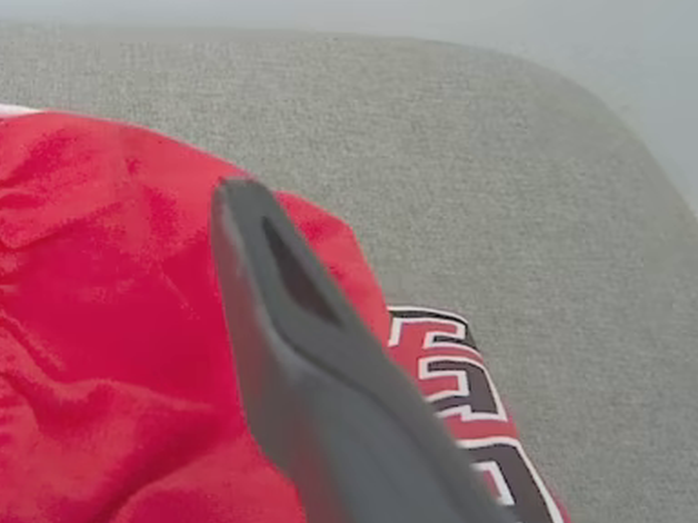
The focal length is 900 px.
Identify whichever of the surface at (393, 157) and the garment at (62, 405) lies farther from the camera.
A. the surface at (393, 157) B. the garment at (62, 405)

A. the surface at (393, 157)

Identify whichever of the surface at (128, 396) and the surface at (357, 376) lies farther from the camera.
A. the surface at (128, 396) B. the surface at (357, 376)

A. the surface at (128, 396)

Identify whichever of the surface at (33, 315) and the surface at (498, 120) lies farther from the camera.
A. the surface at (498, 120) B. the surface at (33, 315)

A. the surface at (498, 120)

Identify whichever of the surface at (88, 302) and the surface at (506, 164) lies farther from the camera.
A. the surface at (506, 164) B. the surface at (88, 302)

A. the surface at (506, 164)

